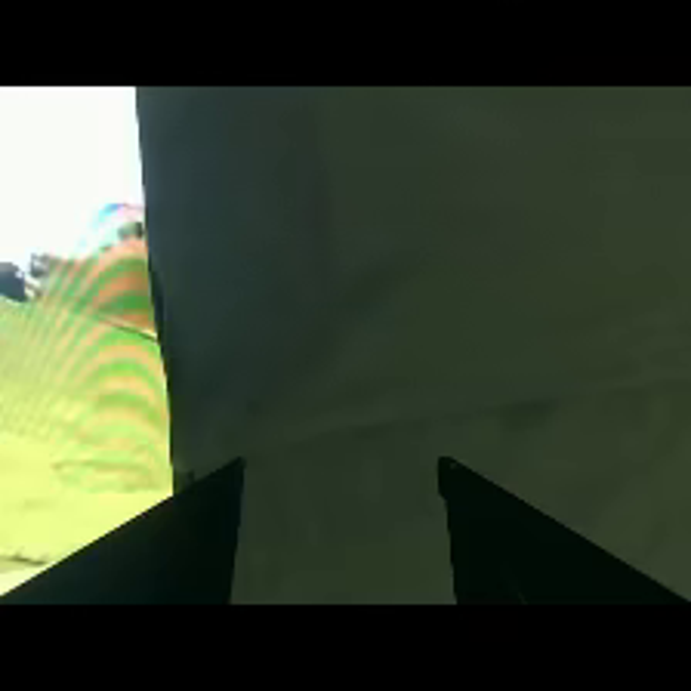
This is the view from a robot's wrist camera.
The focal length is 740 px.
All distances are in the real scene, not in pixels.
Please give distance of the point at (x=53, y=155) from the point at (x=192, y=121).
approx. 38 millimeters

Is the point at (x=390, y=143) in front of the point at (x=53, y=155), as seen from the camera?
nope

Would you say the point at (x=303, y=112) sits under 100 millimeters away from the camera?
nope

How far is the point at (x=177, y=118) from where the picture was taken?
approx. 202 millimeters

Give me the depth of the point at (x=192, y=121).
approx. 203 millimeters

